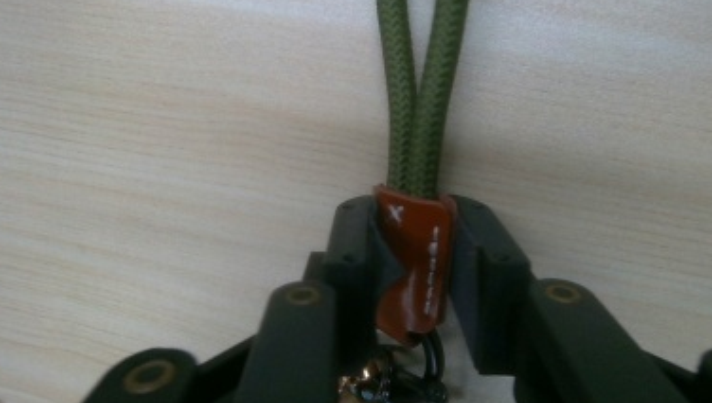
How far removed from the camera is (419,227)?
3.40 inches

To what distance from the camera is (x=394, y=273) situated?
8.7cm

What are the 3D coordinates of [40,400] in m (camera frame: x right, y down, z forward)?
(-0.118, 0.075, 0.159)

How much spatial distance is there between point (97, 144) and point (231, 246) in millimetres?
54

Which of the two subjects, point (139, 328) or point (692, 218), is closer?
point (692, 218)

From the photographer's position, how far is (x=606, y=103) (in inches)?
4.16

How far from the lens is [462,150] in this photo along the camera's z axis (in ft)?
0.380

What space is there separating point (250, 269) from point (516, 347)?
0.288ft

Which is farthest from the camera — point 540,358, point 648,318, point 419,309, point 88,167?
point 88,167

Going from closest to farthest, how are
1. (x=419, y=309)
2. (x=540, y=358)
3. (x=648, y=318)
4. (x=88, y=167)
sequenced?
(x=540, y=358) < (x=419, y=309) < (x=648, y=318) < (x=88, y=167)

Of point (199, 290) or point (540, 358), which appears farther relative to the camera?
point (199, 290)

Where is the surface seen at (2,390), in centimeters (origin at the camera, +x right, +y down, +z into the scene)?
(-13.3, 7.1, 16.0)

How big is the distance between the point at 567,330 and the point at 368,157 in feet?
0.243

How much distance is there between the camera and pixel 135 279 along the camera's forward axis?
143 mm

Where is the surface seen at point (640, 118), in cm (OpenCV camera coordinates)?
(7.5, -2.2, 10.5)

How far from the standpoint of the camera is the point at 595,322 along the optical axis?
2.38 inches

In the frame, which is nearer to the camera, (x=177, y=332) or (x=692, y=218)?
(x=692, y=218)

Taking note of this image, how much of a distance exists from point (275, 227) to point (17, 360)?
115 mm

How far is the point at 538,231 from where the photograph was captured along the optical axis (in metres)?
0.115

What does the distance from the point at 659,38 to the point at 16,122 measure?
0.633 feet

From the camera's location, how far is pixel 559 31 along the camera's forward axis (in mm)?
105

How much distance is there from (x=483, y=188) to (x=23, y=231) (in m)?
0.155

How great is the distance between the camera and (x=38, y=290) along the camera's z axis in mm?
149
